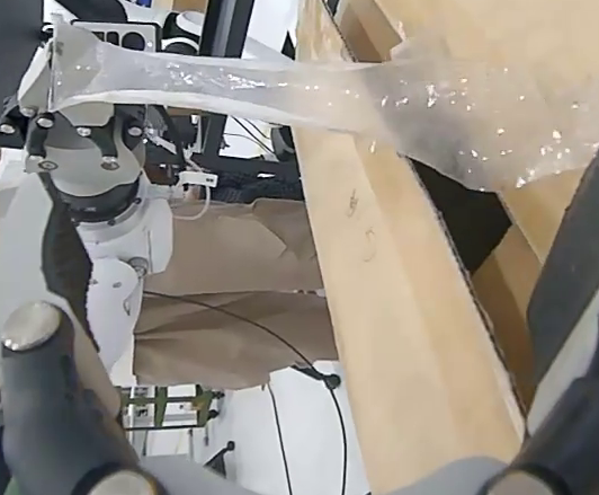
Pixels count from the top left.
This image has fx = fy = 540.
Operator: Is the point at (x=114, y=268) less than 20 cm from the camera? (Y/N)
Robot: N.
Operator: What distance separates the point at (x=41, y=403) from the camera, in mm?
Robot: 78
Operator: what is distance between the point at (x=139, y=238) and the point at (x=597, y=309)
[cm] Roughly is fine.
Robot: 43
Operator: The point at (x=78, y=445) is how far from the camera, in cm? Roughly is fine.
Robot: 7
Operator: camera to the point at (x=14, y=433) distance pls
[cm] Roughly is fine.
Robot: 8
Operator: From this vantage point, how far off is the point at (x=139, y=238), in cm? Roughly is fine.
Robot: 47
